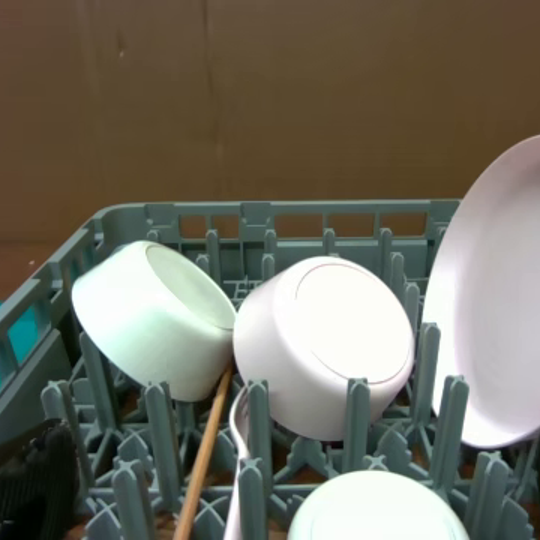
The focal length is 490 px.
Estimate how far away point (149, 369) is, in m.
0.284
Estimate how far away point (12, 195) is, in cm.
63.0
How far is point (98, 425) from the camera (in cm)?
32.3
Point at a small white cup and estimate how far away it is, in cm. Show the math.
Pixel: (152, 306)
Edge pixels: (94, 268), (223, 368)
Size in pixels = √((223 - 94)² + (368 - 268)²) = 163 px
Actual size ≈ 10.4 cm
Distance = focal length × actual size / size in pixels = 490 × 10.4 / 163 = 31.3 cm
